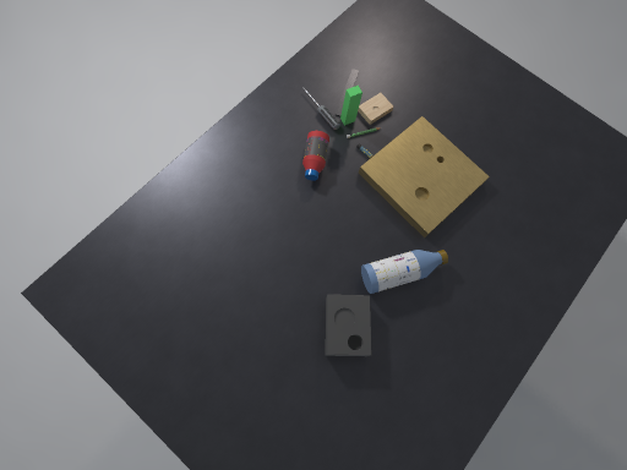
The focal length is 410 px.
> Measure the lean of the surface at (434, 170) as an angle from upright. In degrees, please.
90°
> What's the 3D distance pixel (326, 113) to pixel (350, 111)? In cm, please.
6 cm
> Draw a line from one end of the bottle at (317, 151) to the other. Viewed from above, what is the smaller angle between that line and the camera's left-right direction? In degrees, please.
81°
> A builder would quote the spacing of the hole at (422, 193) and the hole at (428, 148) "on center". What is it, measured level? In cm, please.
12 cm
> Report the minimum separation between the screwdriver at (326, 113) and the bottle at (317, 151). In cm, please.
4 cm
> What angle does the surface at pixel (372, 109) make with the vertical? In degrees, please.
89°
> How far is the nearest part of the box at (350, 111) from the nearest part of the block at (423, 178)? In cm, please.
11 cm
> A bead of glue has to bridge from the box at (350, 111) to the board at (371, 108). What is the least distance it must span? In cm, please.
2 cm
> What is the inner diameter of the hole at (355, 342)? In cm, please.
3 cm
